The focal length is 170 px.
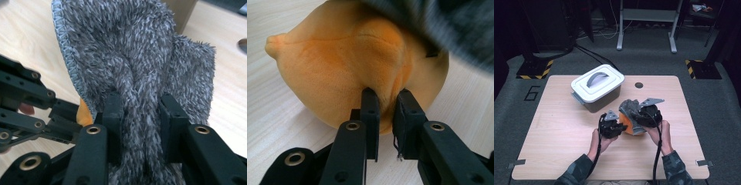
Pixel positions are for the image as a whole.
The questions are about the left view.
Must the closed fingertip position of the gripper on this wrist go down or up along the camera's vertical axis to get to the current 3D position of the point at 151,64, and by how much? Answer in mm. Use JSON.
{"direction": "up", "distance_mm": 25}

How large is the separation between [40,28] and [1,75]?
10.79 inches

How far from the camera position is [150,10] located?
0.105 m

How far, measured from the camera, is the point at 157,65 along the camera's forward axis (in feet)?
0.319

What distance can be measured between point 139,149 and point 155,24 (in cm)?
7.4

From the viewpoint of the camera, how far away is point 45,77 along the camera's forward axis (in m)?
0.291

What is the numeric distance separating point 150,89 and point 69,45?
50mm

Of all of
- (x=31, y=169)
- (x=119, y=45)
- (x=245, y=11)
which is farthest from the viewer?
(x=245, y=11)

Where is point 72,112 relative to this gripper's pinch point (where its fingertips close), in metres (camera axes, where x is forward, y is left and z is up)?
(0.040, 0.055, -0.009)

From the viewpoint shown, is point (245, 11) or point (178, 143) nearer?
point (178, 143)

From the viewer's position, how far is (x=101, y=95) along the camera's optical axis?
96 millimetres

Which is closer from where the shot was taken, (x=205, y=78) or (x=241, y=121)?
(x=205, y=78)

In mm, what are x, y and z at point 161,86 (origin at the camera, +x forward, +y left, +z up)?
(96, -21, 3)

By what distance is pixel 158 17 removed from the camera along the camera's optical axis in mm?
105

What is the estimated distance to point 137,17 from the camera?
0.340 ft

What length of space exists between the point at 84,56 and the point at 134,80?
0.031m

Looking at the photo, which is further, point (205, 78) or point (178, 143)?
point (205, 78)

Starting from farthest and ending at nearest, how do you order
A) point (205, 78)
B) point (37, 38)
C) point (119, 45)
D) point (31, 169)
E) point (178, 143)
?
point (37, 38), point (205, 78), point (119, 45), point (178, 143), point (31, 169)

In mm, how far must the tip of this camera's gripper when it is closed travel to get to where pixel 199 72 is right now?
57

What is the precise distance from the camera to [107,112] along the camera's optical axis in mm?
78

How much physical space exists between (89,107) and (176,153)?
5.1 cm

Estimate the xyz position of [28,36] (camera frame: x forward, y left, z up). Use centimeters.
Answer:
(34.7, 19.9, 11.7)

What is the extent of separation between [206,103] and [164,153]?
0.061 metres

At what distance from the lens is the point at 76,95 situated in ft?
0.888

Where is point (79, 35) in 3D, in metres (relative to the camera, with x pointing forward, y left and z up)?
(0.093, 0.025, 0.032)

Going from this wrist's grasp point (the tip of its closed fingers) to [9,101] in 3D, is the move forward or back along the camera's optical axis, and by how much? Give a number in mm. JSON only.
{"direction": "forward", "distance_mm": 35}

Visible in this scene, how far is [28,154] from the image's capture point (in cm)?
6.2
